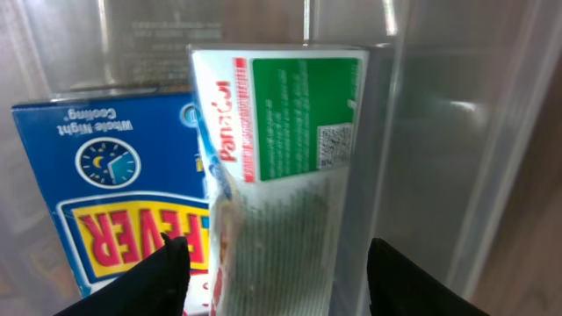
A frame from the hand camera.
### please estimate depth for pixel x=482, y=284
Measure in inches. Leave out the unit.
10.1

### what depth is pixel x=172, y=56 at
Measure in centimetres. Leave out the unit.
12.4

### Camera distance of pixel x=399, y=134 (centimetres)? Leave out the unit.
17.1

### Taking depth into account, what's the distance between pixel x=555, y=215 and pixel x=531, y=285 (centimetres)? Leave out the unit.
8.5

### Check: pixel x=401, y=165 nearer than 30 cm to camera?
Yes

